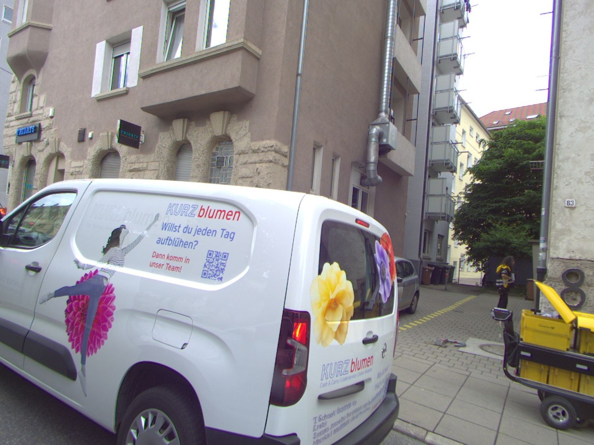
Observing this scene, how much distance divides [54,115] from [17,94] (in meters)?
3.60

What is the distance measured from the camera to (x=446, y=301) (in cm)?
1235

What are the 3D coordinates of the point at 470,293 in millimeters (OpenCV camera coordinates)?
(7467, 2965, 15359)

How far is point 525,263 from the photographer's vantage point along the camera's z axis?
690 inches

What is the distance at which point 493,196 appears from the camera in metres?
25.6

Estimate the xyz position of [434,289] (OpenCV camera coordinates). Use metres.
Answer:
(5.92, 2.80, 15.48)

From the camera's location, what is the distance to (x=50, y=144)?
540 inches

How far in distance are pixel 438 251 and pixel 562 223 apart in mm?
18648

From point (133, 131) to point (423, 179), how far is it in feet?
46.0

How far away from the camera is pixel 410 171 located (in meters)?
14.2

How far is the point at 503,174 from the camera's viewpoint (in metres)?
21.5

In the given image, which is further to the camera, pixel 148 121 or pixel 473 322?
pixel 148 121

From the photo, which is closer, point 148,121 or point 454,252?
point 148,121

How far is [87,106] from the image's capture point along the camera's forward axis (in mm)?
12662

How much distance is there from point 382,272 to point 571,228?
11.8 ft

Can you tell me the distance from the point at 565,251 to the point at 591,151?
1.35 metres

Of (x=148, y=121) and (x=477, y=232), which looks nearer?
(x=148, y=121)

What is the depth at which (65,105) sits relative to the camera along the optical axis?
44.3ft

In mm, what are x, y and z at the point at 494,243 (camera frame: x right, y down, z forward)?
(9968, 998, 18025)

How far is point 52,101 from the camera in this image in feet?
46.3

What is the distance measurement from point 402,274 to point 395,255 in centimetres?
22

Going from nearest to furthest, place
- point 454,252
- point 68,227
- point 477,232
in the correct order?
1. point 68,227
2. point 477,232
3. point 454,252

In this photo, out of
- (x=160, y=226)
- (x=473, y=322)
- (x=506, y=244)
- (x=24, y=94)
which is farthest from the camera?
(x=506, y=244)
